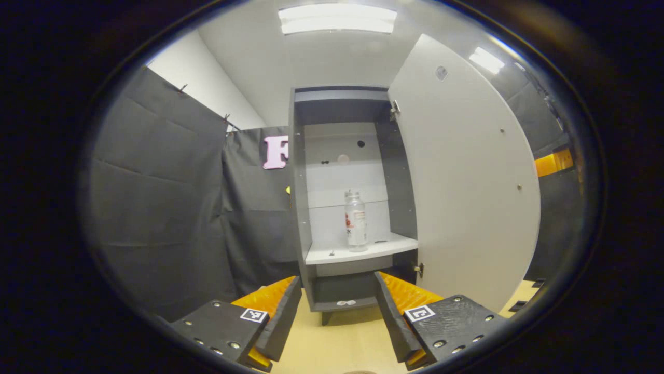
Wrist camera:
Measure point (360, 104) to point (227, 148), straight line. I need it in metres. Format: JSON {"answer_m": 1.136}
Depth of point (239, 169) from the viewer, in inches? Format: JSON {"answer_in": 43.6}
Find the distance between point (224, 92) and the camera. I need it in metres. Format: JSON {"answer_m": 1.480}
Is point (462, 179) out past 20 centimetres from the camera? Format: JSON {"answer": true}
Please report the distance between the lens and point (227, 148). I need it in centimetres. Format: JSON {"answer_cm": 114.2}
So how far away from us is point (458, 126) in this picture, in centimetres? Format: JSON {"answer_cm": 23.5}
